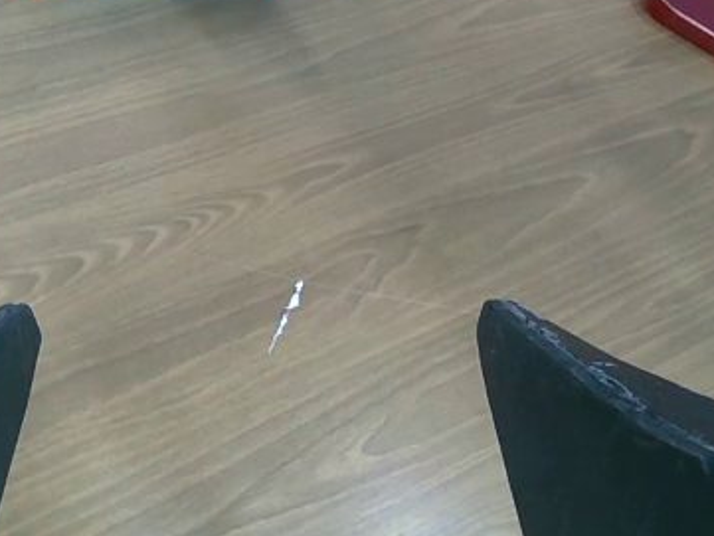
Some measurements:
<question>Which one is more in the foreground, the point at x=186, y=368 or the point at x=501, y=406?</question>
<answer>The point at x=501, y=406</answer>
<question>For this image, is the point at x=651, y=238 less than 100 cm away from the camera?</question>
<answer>Yes</answer>
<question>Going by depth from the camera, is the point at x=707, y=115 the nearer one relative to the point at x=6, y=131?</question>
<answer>No</answer>
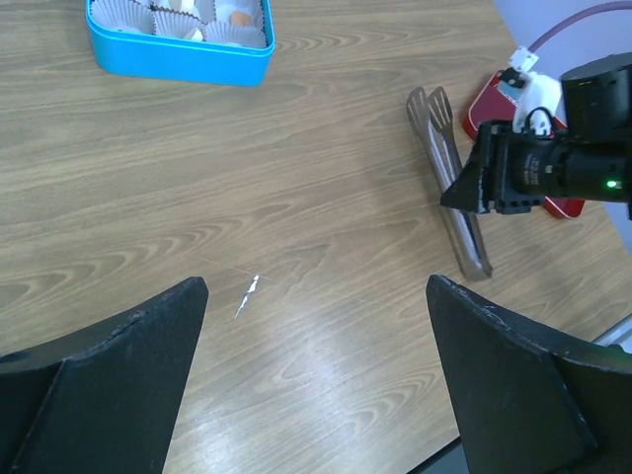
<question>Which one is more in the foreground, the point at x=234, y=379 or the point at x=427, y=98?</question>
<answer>The point at x=234, y=379</answer>
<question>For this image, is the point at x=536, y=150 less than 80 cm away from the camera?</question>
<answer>Yes</answer>
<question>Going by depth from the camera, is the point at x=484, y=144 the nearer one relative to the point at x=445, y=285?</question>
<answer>No</answer>
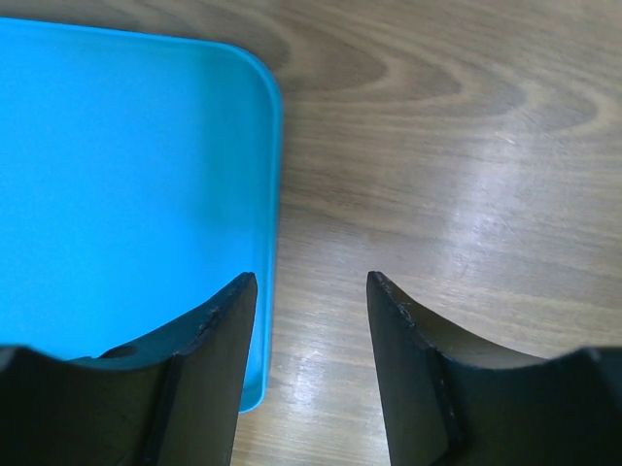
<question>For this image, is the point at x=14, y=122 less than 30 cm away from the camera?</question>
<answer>Yes</answer>
